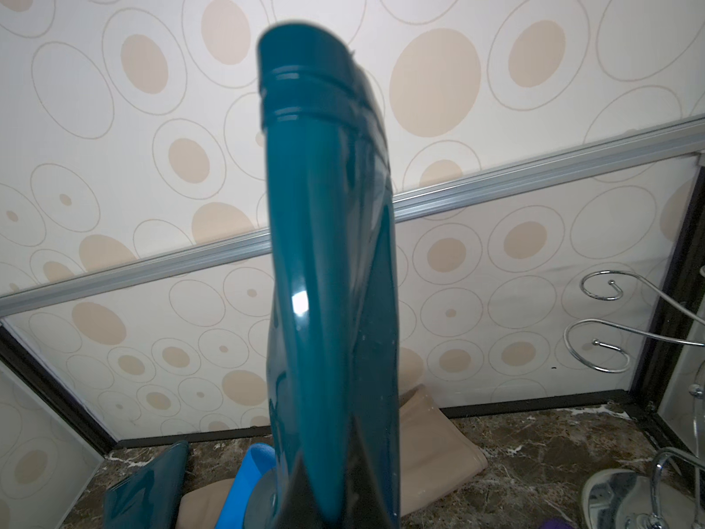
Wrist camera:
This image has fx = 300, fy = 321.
[request] The spot at pixel column 433, row 51: more than 80 cm from the lens or not?
[reply] no
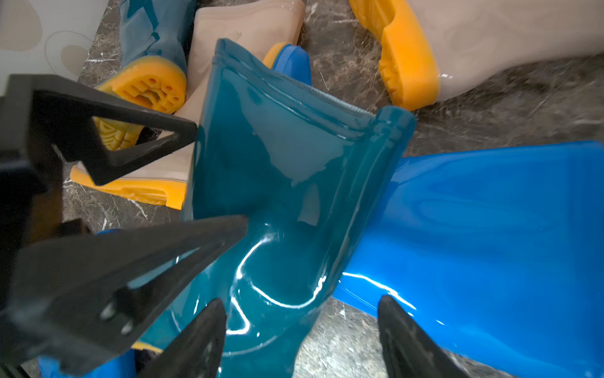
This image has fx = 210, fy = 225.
[request] The spot at pixel column 349, row 199: more than 30 cm from the lens or not?
[reply] no
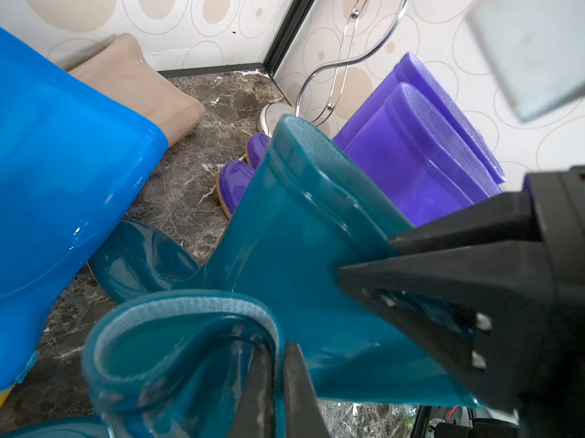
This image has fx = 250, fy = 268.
[request] The spot at pixel column 284, row 215: more than 6 cm from the lens or not?
[reply] yes
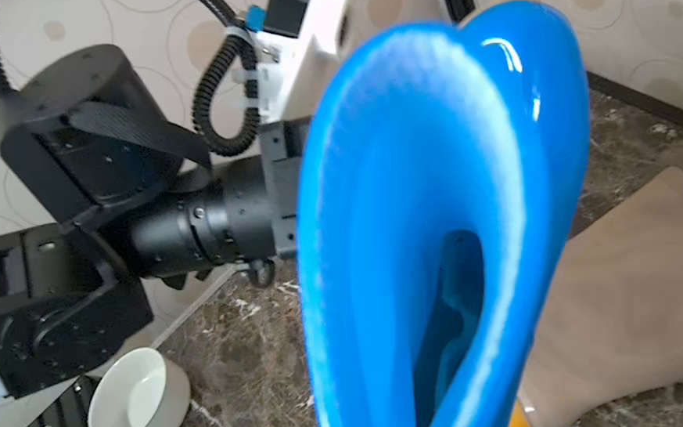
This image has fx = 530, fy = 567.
[request] The spot at pixel column 124, row 65: more than 60 cm from the lens or not?
[reply] no
